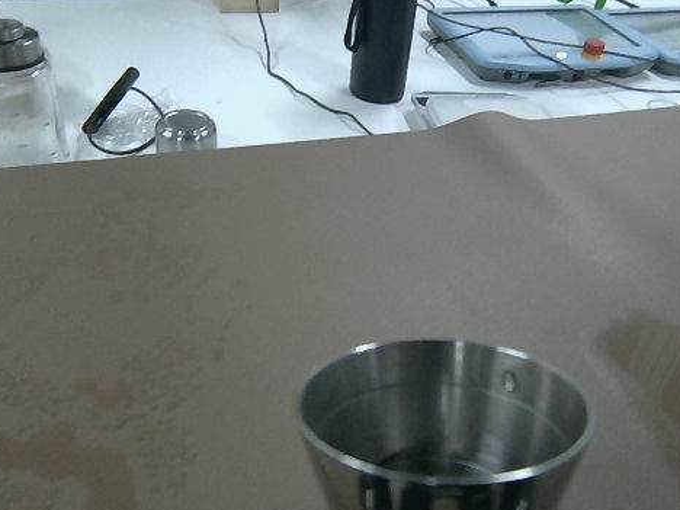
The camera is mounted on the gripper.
How far away from the viewer does the spot at <448, 16> sit? Roughly is fine. Tell me briefly.
103cm, roughly.
How far away from the viewer does the spot at <676, 398> sit? Roughly is fine. Tell me briefly.
34cm, roughly.
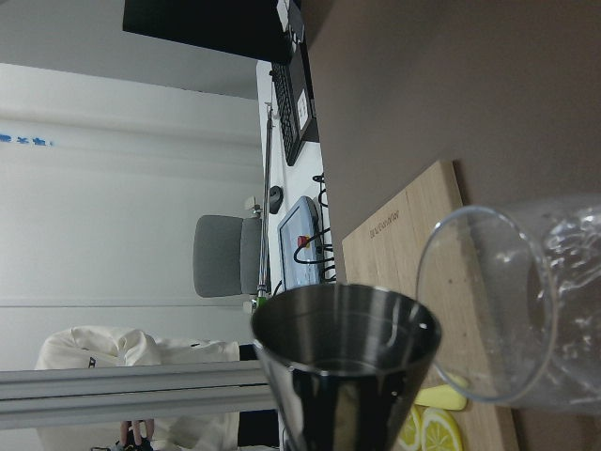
How far away from the viewer does the spot at <141, 276> sit? Roughly is fine. Tell me briefly.
251cm, roughly.
How far away from the viewer does the spot at <106, 191> sit? Roughly is fine. Tell me briefly.
260cm, roughly.
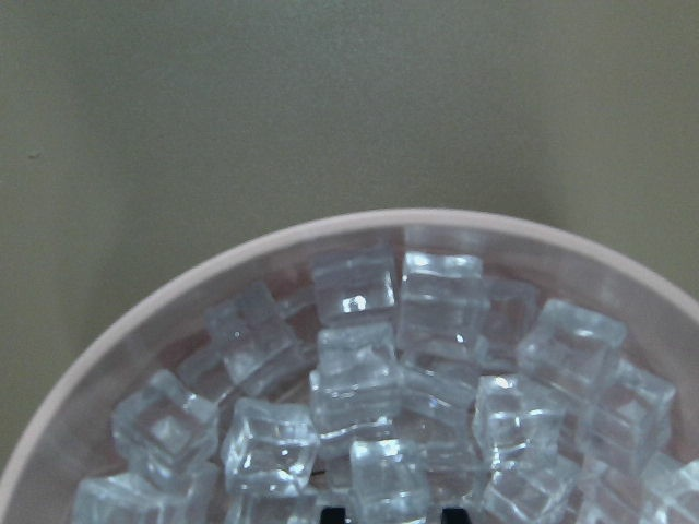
How far away from the viewer does the spot at <630, 273> sit? Roughly is fine. Tell me briefly.
11cm, roughly.
How far away from the viewer does the spot at <398, 385> sit? Roughly is fine. Tell me briefly.
15cm, roughly.
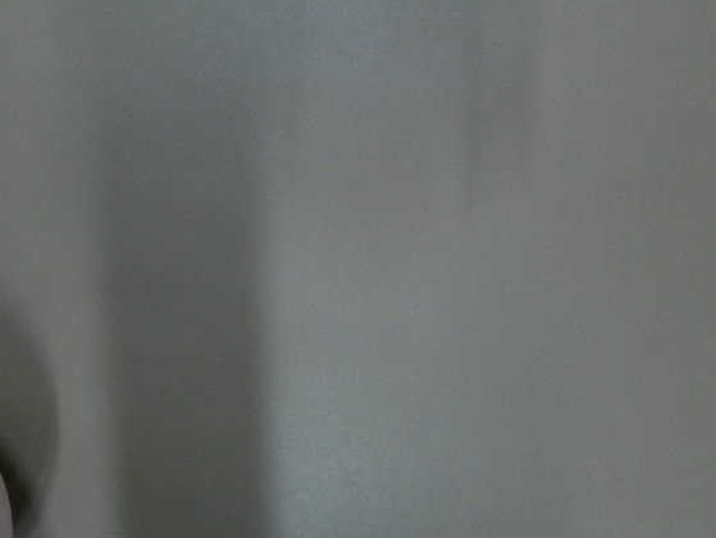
How far away from the viewer does the spot at <287, 399> sit? Roughly is fine. Tell me briefly.
35cm, roughly.
How far away from the viewer does the spot at <541, 223> sit? Roughly is fine. Tell me briefly.
35cm, roughly.
